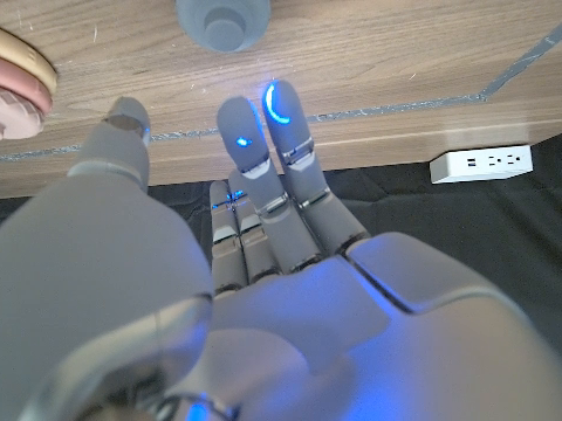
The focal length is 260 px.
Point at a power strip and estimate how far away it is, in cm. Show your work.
Position in the image: (494, 163)
Edge pixels: (479, 150), (482, 179)
Span in pixels = sqrt((482 - 479)**2 + (179 - 150)**2) = 29 px
Actual span ~ 5.1 cm
Depth = focal length * actual span / span in pixels = 260 * 5.1 / 29 = 45.7 cm
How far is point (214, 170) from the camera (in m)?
0.53
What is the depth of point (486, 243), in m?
0.52
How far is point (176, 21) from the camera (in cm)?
18.7
